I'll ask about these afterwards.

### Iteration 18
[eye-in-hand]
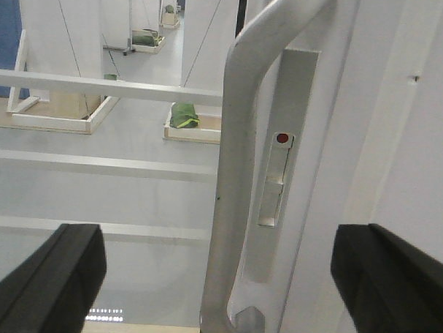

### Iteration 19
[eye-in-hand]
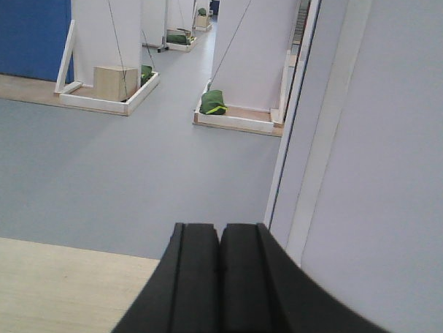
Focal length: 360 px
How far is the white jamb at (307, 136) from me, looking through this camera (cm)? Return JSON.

{"answer_cm": 50.7}

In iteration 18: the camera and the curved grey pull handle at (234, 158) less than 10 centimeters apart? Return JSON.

{"answer": false}

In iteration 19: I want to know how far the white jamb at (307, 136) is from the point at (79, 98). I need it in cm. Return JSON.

{"answer_cm": 257.3}

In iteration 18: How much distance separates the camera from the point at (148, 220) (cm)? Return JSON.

{"answer_cm": 34.8}

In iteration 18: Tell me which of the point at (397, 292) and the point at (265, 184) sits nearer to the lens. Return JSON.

{"answer": "point at (397, 292)"}

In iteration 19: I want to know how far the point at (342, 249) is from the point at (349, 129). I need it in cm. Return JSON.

{"answer_cm": 20.3}

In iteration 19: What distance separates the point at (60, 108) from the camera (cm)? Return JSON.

{"answer_cm": 272.6}

